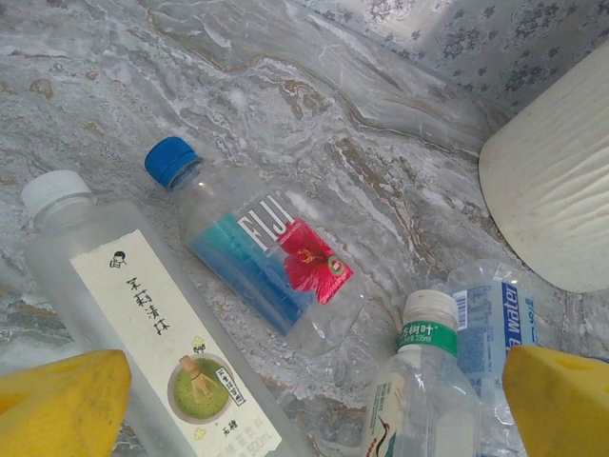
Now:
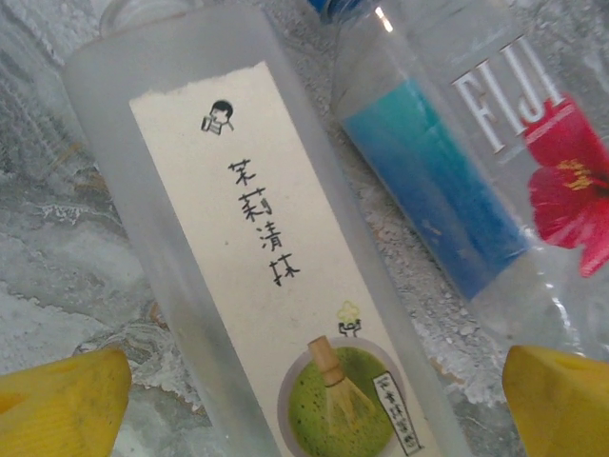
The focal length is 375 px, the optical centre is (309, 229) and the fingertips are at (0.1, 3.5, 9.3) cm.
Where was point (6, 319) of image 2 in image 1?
out of view
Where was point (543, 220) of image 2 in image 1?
[294, 280]
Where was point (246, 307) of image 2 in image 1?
[144, 348]
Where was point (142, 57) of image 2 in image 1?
[73, 237]
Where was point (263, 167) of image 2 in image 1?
[144, 279]
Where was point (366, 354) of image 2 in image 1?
[210, 360]
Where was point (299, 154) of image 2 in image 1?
[162, 271]
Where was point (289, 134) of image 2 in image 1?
[156, 262]
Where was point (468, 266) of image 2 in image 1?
[271, 313]
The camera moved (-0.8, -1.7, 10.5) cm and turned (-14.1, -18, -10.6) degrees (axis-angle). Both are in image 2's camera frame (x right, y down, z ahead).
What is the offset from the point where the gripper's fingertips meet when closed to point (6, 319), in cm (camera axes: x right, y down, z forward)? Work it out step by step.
In image 1: out of view, so can't triangulate
Estimated depth ≈ 12.2 cm
Right of the camera ≈ -10.0 cm
Down from the camera ≈ 3.0 cm
From the fingertips = (right, down, depth) - fingertips = (-10.0, 3.0, 12.2) - (0.1, 3.5, 9.3) = (-10.1, -0.5, 2.9) cm
Between the fingers? no
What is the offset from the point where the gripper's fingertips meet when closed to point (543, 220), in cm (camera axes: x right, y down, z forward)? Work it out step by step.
In image 1: (294, 280)
Lens distortion: small
Corrected for the turn = (294, 280) rotated by (14.1, 18, 10.6) degrees = (413, 195)
Shift in x = 413 - 543 = -130 px
Pixels from centre = 413 - 309 = 104 px
Depth = (focal length * move right - pixels from centre * move ahead) / shift = (375 * (-0.8) - 104 * 10.5) / (-130) = (-300 - 1092) / (-130) = -1392 / (-130) = 10.7 cm
Right of the camera = (x - centre x) * depth / focal length = (543 - 309) * 10.7 / 375 = 6.7 cm
Down from the camera = (y - centre y) * depth / focal length = (220 - 229) * 10.7 / 375 = -0.3 cm
From the fingertips = (right, down, depth) - fingertips = (6.7, -0.3, 10.7) - (0.1, 3.5, 9.3) = (6.6, -3.8, 1.4) cm
Between the fingers? no
